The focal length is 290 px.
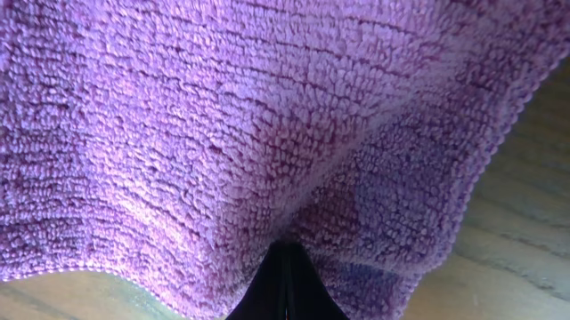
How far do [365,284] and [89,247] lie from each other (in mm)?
95

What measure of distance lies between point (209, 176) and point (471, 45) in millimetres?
77

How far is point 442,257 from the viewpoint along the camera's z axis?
8.6 centimetres

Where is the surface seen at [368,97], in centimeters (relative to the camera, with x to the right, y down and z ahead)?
(2.3, -1.6, 7.6)

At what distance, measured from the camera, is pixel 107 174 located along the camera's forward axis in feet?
0.309

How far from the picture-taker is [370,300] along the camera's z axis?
93 millimetres

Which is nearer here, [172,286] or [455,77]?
[455,77]

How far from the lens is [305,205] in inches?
3.49

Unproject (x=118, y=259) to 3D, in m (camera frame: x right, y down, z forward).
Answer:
(-0.058, 0.036, 0.102)

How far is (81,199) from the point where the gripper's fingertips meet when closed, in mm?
71

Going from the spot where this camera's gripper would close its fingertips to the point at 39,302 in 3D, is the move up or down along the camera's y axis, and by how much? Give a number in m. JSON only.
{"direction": "down", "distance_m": 0.026}

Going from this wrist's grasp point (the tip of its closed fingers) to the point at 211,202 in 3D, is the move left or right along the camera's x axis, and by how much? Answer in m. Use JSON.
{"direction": "left", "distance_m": 0.022}

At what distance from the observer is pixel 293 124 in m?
0.081

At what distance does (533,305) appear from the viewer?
93 millimetres

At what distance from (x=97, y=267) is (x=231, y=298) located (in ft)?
0.164

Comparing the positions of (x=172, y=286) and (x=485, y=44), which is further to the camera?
(x=172, y=286)

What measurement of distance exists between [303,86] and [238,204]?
0.131 feet

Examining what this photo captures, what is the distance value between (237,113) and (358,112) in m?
0.033

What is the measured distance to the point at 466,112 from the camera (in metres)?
0.073

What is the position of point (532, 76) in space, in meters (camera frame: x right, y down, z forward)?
(0.060, -0.020, 0.068)

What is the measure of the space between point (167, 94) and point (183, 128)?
1.1 centimetres

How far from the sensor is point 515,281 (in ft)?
0.297

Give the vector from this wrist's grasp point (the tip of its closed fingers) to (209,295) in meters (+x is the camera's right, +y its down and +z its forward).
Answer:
(-0.024, 0.011, 0.002)

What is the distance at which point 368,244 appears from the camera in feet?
0.286
